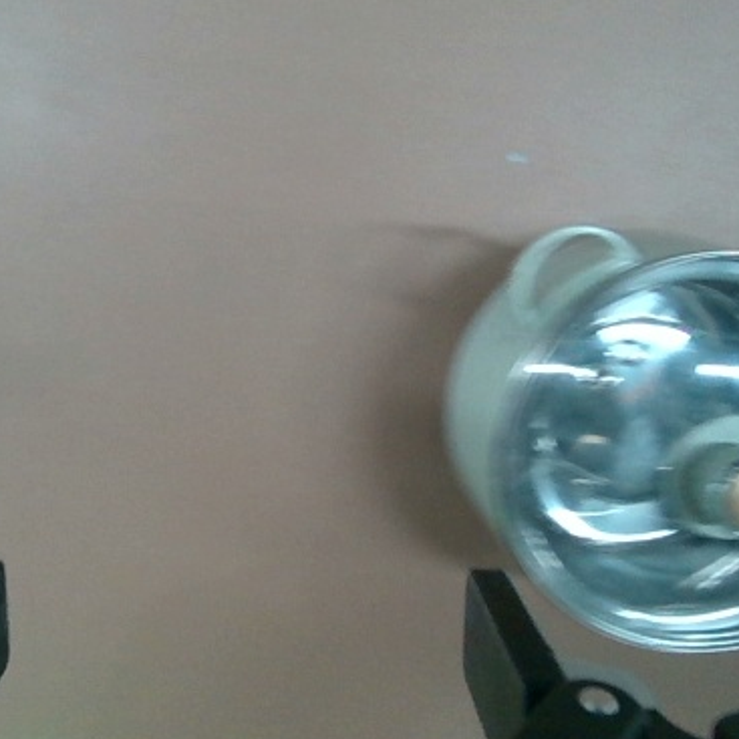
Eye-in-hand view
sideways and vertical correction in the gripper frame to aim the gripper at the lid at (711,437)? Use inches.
9.4 in to the right, 1.0 in down
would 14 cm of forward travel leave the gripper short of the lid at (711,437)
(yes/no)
yes
